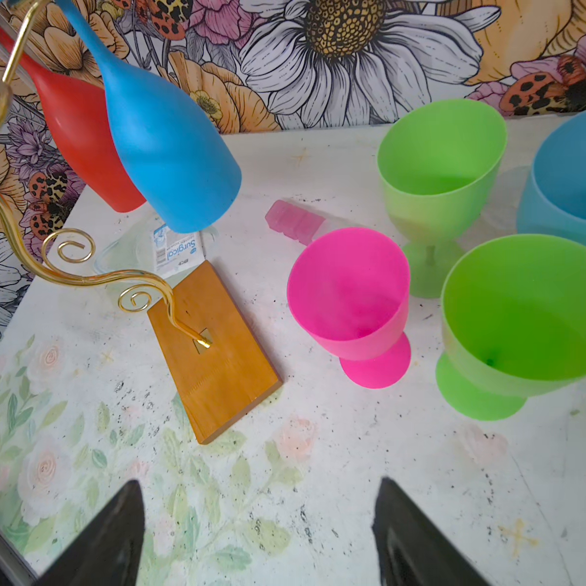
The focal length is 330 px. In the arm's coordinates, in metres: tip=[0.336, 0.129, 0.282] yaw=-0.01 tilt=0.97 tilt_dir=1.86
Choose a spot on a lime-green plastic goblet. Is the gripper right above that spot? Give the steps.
Lime-green plastic goblet: pixel (441, 149)
Where the gripper would land: (372, 480)
Offset right in the image ≈ 0.104 m
Offset up in the image ≈ 0.234 m
Image right, in the arm's axes = (cos(yaw), sin(yaw)) = (cos(-0.01), sin(-0.01)) = (1.000, -0.010)
Image up, in the arm's axes = (-sin(yaw), cos(yaw)) = (0.010, 1.000)
Move = offset right × image right + offset up × image up = 0.104 × (1.000, -0.010) + 0.234 × (0.010, 1.000) = (0.106, 0.233) m
New position = tip + move = (0.336, 0.129) + (0.106, 0.233) = (0.442, 0.362) m
Distance to move = √(0.106² + 0.233²) = 0.256 m
Lined up (within 0.02 m)? 0.256 ≥ 0.02, so no
